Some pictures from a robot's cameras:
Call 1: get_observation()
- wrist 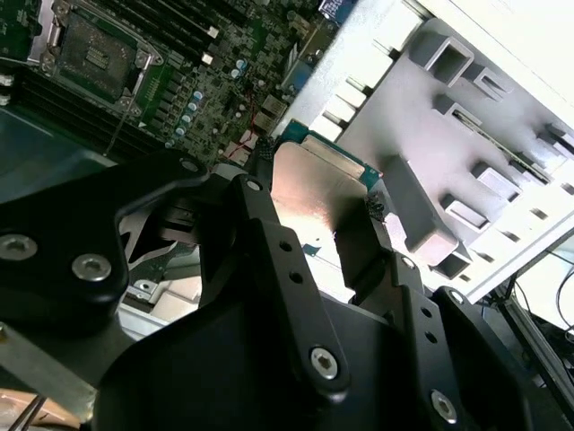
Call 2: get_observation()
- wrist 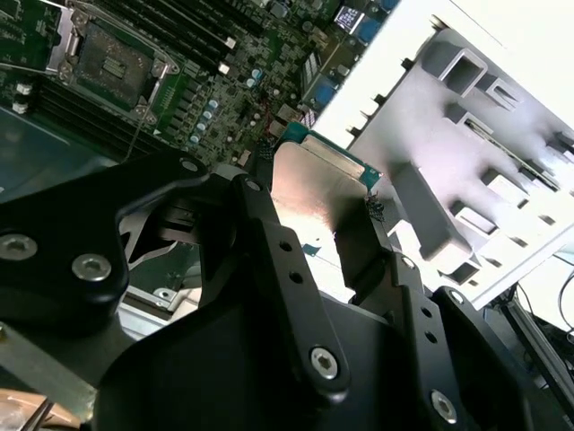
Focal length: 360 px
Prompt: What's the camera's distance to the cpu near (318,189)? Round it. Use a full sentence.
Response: The distance between the lens and the cpu near (318,189) is 15 cm.

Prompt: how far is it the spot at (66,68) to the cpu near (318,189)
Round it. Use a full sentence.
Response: Between the spot at (66,68) and the cpu near (318,189), the distance is 30 cm.

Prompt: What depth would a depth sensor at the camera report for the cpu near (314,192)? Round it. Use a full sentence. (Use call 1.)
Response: The scene depth at the cpu near (314,192) is 15 cm.

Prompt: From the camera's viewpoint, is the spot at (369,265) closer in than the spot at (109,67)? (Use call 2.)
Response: yes

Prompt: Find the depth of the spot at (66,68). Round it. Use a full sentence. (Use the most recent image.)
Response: Along the camera's viewing axis, the spot at (66,68) is 32 cm out.

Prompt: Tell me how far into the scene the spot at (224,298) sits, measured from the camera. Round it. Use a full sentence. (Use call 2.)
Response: The distance from the camera to the spot at (224,298) is 8 cm.

